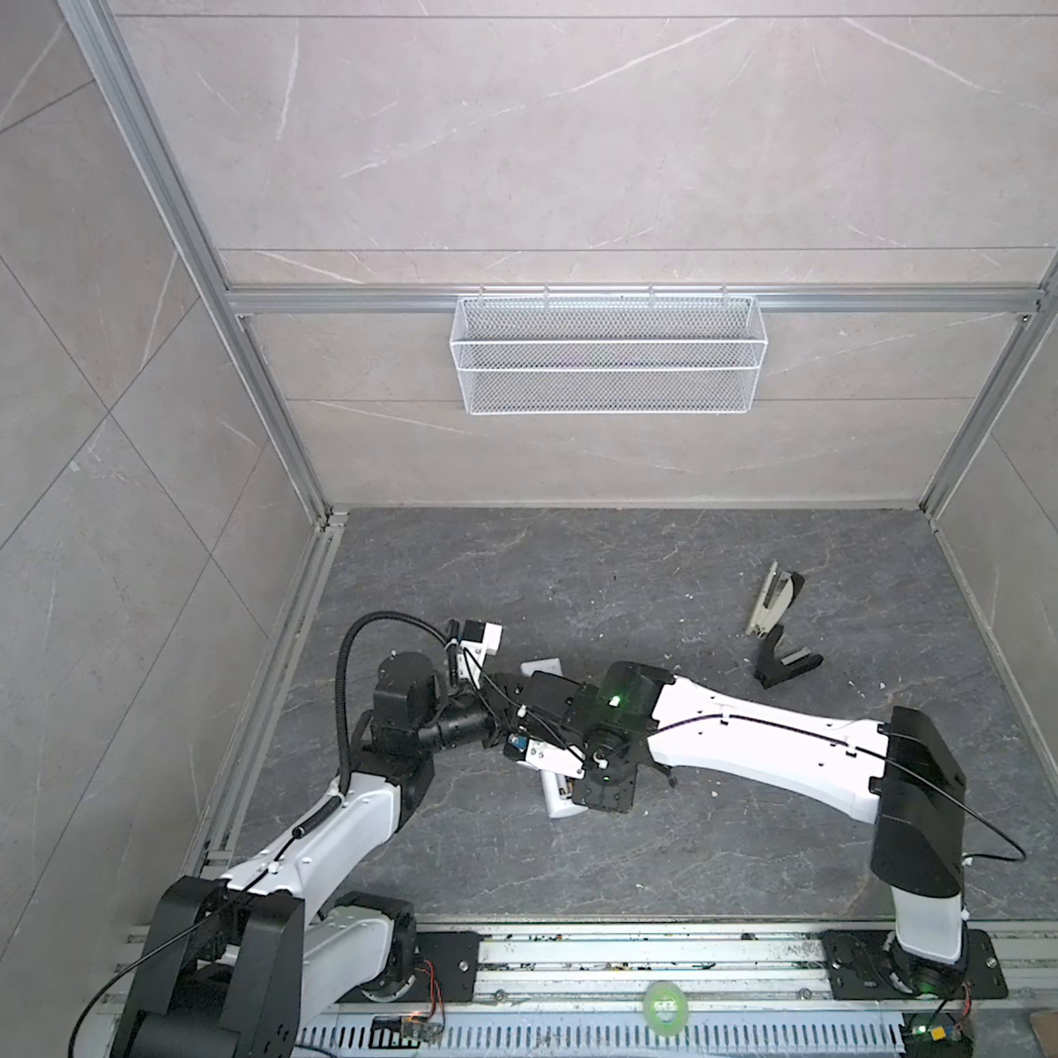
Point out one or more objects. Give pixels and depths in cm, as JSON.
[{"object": "black stapler base piece", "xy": [771, 670], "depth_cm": 98.7}, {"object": "white wire mesh basket", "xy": [495, 374], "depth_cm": 100.3}]
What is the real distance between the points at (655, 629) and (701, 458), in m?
0.347
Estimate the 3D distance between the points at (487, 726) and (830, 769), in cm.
39.3
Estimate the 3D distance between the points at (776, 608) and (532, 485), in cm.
50.5
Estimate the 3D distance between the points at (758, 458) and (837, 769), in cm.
79.8
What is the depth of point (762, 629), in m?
1.028
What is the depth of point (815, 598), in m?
1.106
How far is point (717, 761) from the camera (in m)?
0.526
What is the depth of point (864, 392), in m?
1.076
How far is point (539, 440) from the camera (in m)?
1.149
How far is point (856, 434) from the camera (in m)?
1.154
